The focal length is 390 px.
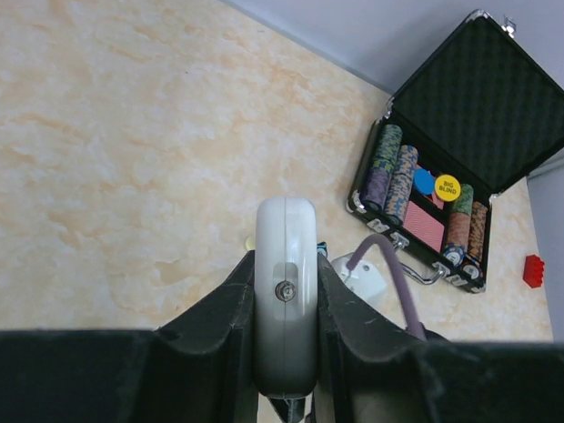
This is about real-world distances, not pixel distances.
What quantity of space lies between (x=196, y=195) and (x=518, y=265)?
2.254 feet

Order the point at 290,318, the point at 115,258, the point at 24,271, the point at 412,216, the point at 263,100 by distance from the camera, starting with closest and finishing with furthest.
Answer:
the point at 290,318 → the point at 24,271 → the point at 115,258 → the point at 263,100 → the point at 412,216

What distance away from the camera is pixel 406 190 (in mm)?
647

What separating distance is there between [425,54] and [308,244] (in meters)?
0.754

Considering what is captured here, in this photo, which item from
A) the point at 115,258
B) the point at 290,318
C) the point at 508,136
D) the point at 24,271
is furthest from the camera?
the point at 508,136

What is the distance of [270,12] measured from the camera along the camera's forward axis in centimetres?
69.5

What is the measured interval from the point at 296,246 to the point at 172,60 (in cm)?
53.7

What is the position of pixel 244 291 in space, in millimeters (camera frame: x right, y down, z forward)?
(-10, 22, 106)

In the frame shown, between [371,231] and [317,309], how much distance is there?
548 mm

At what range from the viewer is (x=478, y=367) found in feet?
0.109

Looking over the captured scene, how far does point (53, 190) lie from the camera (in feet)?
1.419

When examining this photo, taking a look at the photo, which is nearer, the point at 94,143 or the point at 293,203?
the point at 293,203

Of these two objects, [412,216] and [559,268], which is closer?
[412,216]

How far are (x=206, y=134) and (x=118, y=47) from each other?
0.537 ft

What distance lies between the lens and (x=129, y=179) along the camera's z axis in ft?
1.568

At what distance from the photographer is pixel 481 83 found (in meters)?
0.657

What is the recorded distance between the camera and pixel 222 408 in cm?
6.7

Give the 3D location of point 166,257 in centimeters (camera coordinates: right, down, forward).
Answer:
(-13.7, 5.5, 46.8)

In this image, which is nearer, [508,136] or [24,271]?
[24,271]

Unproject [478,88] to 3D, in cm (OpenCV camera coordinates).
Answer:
(33.6, -21.0, 66.4)

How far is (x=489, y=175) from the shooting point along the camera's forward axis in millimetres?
766

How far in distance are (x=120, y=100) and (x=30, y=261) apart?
0.744 feet

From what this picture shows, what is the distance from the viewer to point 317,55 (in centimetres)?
72.5
